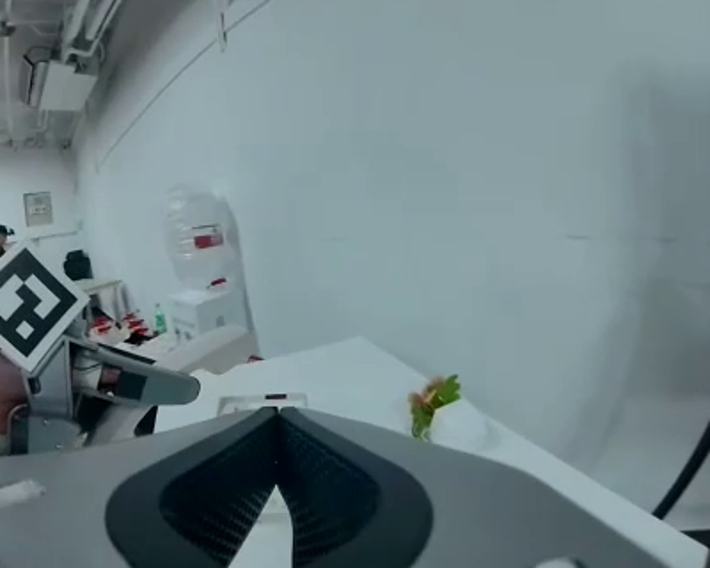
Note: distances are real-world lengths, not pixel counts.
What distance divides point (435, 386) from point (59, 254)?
212.33 inches

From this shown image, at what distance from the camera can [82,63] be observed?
3.792 ft

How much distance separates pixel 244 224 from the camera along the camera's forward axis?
1120mm

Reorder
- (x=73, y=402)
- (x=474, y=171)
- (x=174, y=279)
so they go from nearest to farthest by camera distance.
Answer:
(x=73, y=402) < (x=474, y=171) < (x=174, y=279)

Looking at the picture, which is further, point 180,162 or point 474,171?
point 180,162

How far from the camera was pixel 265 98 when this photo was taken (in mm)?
914

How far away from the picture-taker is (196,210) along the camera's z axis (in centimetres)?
99.4

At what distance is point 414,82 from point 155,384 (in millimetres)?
913

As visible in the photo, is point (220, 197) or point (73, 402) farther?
point (220, 197)

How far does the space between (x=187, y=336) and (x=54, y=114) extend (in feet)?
13.485

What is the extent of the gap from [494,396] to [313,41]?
4.361 ft

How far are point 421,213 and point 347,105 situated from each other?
42.8cm

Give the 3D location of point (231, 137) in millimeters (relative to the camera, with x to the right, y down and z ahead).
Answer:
(-531, -677, 1039)

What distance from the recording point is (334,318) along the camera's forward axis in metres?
1.004

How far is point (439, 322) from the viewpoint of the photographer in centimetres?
83.2

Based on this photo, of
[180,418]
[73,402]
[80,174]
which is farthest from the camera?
[80,174]

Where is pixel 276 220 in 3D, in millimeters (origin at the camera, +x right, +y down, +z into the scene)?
(-311, -257, 1033)

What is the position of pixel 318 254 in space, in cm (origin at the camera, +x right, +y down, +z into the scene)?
(-13.0, -10.8, 97.7)

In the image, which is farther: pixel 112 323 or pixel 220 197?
pixel 112 323

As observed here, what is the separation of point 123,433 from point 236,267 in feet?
3.677

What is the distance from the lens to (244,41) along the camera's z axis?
2.888 ft

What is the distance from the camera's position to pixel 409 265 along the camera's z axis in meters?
0.838

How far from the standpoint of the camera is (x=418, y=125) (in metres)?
0.724
